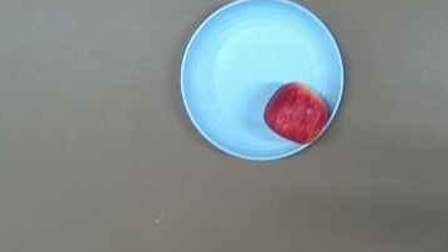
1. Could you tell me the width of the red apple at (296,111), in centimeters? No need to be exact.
Something like 7 centimeters.
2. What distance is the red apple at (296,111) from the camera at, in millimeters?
That's 568 millimeters.
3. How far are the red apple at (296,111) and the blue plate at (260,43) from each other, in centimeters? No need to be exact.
Best guess: 10 centimeters.
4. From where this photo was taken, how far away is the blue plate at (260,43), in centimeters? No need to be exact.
Depth: 60 centimeters.
